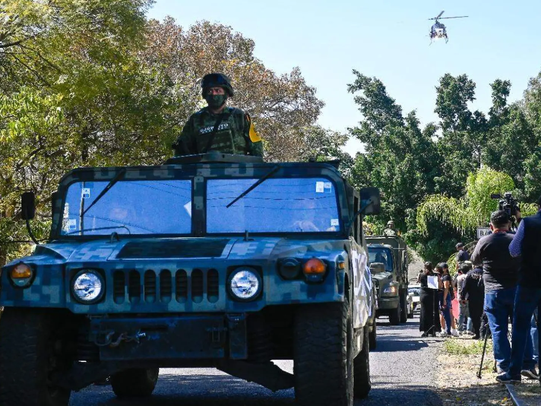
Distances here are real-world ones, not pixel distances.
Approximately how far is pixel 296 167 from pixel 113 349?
221 centimetres

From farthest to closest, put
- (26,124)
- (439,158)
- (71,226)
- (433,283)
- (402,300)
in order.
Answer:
(439,158), (402,300), (433,283), (26,124), (71,226)

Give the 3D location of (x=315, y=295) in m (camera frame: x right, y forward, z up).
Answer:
(0.29, 6.85, -0.58)

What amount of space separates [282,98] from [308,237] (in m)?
34.7

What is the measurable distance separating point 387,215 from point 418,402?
46325 mm

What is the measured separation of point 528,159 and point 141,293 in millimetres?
46875

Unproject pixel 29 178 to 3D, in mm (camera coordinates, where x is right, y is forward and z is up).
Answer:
(-5399, 24274, 549)

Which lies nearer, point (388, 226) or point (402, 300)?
point (402, 300)

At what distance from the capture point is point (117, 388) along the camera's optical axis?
387 inches

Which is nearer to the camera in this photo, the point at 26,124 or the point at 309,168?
the point at 309,168

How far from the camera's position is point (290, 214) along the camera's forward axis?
27.2ft

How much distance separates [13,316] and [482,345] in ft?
35.3

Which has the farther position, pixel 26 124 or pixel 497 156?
pixel 497 156

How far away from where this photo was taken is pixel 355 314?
316 inches

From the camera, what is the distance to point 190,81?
1409 inches

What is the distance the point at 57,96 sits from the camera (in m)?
18.5

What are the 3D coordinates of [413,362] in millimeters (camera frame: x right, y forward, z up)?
(1926, 14660, -2146)

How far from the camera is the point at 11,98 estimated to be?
17399mm

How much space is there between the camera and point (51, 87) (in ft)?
74.5

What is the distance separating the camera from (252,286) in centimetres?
692

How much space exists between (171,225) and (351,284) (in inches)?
58.1

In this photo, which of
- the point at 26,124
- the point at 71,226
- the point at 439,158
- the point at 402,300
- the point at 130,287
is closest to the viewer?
the point at 130,287

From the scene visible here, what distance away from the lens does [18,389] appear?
6975 millimetres
